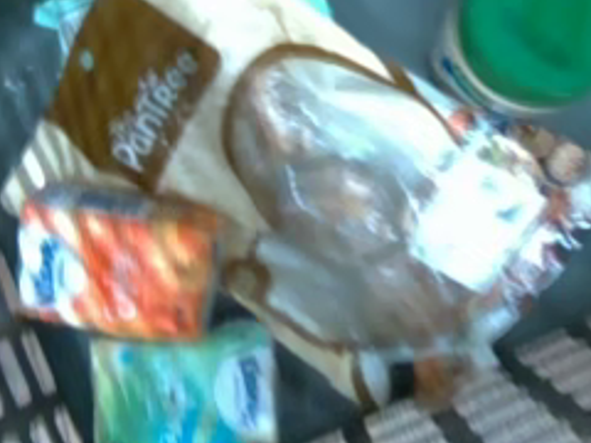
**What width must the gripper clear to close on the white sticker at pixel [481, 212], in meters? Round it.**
0.04 meters

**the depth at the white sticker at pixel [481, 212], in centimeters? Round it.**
34 centimeters

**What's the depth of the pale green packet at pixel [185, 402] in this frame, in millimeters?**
333 millimeters

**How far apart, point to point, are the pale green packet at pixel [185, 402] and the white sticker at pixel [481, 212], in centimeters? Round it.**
15 centimeters

